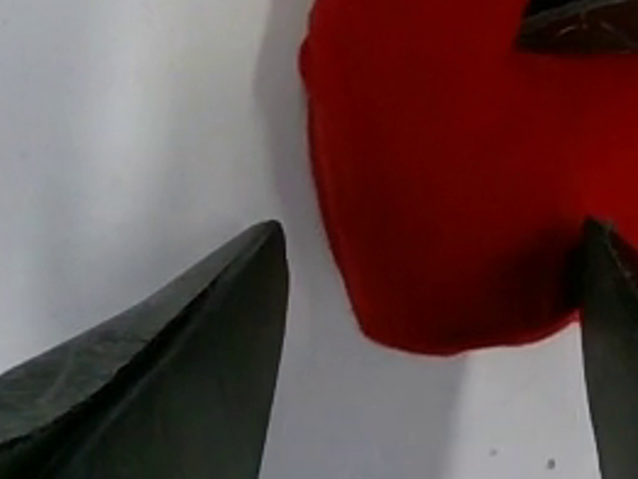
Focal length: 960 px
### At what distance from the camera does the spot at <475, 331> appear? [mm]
161mm.

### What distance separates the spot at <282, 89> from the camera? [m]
0.161m.

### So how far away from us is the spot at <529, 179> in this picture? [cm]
15.6cm.

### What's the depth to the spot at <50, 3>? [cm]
15.1cm.

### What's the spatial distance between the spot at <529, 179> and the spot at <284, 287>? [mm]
43mm.

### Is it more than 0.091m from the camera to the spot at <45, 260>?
Yes.

